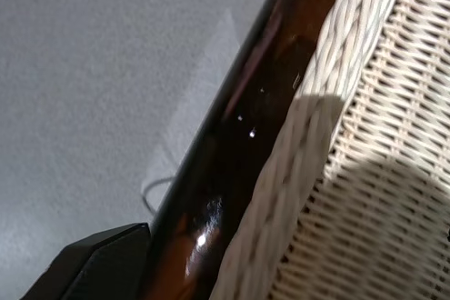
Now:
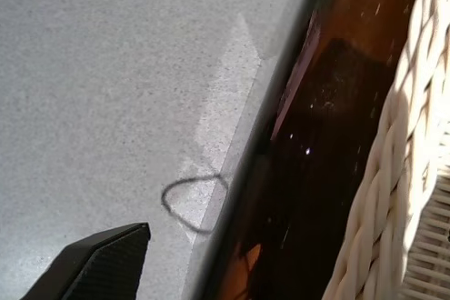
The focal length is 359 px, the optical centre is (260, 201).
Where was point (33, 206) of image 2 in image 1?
[3, 172]
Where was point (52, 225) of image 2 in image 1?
[21, 192]
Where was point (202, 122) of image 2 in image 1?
[180, 108]
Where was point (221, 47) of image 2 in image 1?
[206, 39]
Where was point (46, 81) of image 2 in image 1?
[29, 50]
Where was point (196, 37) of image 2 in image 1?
[183, 26]
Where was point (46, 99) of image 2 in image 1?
[28, 68]
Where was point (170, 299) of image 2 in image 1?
hidden
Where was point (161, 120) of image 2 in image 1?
[140, 102]
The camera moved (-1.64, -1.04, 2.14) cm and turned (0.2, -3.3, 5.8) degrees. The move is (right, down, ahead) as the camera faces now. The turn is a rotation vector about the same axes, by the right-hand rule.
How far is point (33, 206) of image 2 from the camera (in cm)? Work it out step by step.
Same point in image 1: (3, 172)
Lens distortion: small
Corrected for the turn = (3, 172) rotated by (-0.2, 3.3, -5.8) degrees = (32, 198)
Disparity in y = 198 − 206 = -8 px, too small to triangulate
Estimated depth ≈ 45.6 cm
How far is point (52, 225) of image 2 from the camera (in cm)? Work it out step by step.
Same point in image 1: (21, 192)
Lens distortion: small
Corrected for the turn = (21, 192) rotated by (-0.2, 3.3, -5.8) degrees = (50, 216)
Disparity in y = 216 − 225 = -9 px, too small to triangulate
Estimated depth ≈ 45.9 cm
